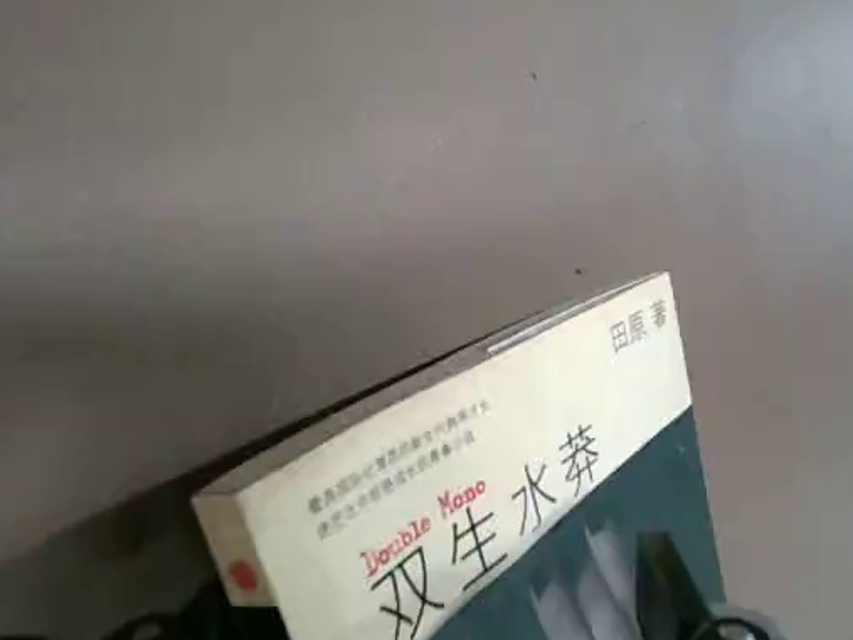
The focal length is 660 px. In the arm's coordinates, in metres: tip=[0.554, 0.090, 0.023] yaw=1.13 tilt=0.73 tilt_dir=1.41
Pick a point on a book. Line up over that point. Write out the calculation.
Book: at (424, 554)
Where the gripper would land: (466, 544)
Offset right in the picture ≈ -0.017 m
Offset up in the picture ≈ 0.002 m
Picture right, in the arm's axes = (cos(yaw), sin(yaw)) = (cos(1.13), sin(1.13)) = (0.427, 0.904)
Picture up, in the arm's axes = (-sin(yaw), cos(yaw)) = (-0.904, 0.427)
Move = offset right · picture right + offset up · picture up = -0.017 · (0.427, 0.904) + 0.002 · (-0.904, 0.427) = (-0.009, -0.015) m
Goal = tip + move = (0.554, 0.090) + (-0.009, -0.015) = (0.545, 0.075) m
Length of the move = √((-0.009)² + (-0.015)²) = 0.017 m
Lined up before moving (within 0.02 m)? 0.017 < 0.02, so yes
